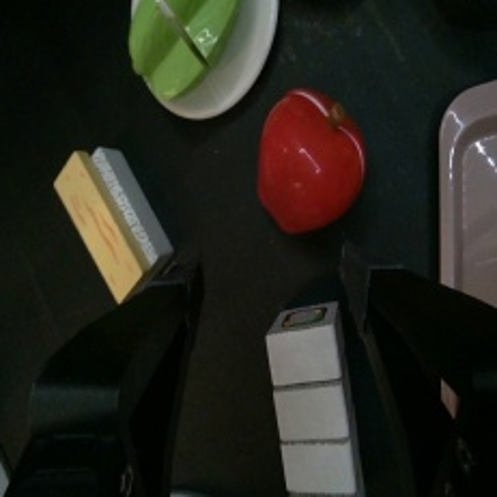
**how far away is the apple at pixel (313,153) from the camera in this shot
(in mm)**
182 millimetres

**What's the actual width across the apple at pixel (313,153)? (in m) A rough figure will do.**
0.06 metres

